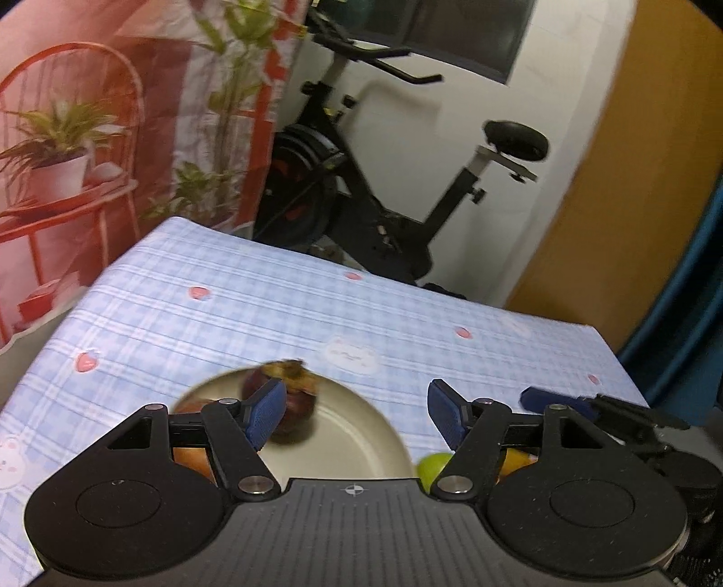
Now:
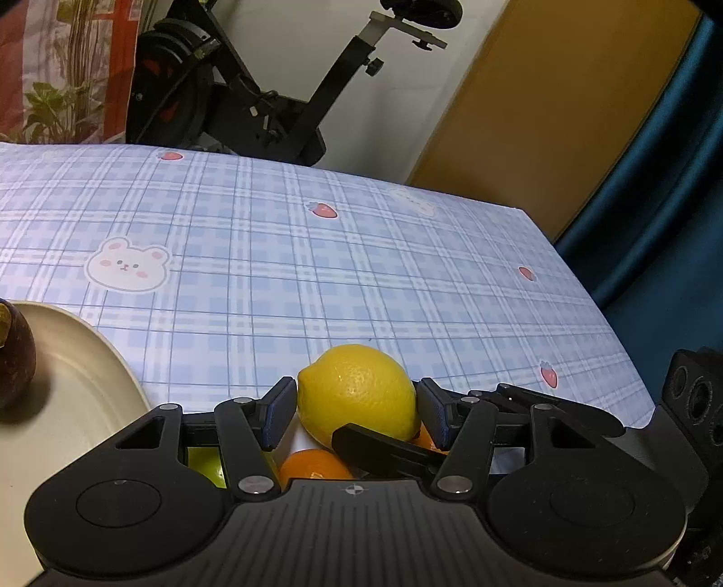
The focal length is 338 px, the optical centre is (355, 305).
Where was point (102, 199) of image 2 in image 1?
[316, 304]
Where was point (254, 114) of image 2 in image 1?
[381, 232]
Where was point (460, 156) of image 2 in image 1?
[548, 284]
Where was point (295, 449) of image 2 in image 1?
hidden
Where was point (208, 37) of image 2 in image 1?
[336, 150]
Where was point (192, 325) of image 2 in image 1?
[401, 399]
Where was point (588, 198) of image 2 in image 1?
[646, 313]
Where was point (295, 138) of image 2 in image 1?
[408, 253]
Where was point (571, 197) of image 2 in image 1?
[633, 314]
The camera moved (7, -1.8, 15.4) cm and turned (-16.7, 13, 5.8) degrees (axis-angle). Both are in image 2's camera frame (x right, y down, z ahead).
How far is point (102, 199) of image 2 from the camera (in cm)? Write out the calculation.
In image 1: (316, 304)
Lens distortion: too large to triangulate
Depth ≈ 21.2 cm
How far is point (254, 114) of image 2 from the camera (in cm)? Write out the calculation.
In image 1: (381, 232)
Lens distortion: too large to triangulate
Depth ≈ 65.6 cm
